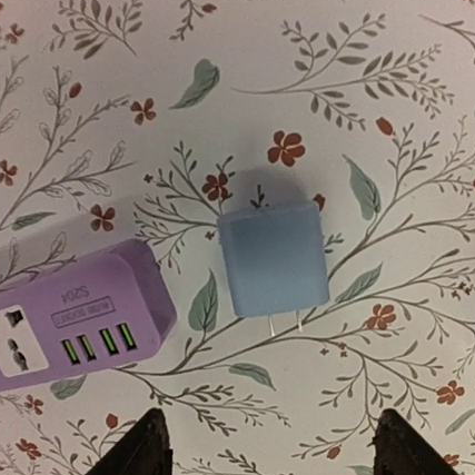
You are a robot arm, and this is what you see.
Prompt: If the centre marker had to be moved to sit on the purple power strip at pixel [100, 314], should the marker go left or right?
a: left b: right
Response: a

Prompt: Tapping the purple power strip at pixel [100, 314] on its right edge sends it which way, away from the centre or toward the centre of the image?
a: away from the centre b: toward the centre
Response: a

